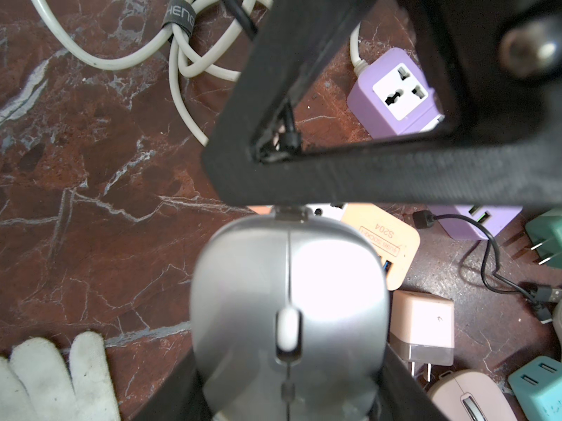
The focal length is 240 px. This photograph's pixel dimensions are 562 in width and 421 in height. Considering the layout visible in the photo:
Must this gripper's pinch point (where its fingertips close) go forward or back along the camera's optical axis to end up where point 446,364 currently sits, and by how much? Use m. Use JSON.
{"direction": "forward", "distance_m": 0.077}

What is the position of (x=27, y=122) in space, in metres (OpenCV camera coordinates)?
(-0.223, -0.072, 0.217)

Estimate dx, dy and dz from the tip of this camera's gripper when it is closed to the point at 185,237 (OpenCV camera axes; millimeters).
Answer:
(-86, -28, 113)

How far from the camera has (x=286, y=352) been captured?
0.061 m

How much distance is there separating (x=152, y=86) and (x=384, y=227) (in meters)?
0.232

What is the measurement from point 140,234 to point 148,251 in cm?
1.5

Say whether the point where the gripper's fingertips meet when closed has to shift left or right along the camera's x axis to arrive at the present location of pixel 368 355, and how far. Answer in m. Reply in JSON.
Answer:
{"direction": "right", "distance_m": 0.020}

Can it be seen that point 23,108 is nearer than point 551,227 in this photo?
No

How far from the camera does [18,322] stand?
0.667 feet

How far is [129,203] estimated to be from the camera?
0.211 metres

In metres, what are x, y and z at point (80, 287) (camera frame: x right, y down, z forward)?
(-0.167, 0.060, 0.205)

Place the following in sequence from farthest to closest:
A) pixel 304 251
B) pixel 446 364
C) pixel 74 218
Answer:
pixel 74 218, pixel 446 364, pixel 304 251

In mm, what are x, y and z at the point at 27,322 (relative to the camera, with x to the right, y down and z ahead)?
(-208, 86, 203)

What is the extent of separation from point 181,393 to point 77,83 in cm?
26.8

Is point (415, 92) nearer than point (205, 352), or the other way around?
point (205, 352)

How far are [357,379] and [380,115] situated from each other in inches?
6.96

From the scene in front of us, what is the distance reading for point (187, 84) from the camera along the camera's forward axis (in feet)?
0.721

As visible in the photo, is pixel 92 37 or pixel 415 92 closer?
pixel 415 92

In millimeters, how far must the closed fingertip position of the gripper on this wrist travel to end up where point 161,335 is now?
155

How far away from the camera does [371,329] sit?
0.200 ft

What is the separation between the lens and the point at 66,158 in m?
0.215

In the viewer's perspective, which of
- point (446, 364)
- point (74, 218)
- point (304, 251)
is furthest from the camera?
point (74, 218)

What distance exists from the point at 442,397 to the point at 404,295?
3.04 inches

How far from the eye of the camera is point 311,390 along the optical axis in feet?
0.209

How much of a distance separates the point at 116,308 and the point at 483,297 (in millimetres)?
316

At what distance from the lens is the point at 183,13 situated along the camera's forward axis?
0.677 ft

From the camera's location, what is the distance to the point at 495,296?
0.661 ft
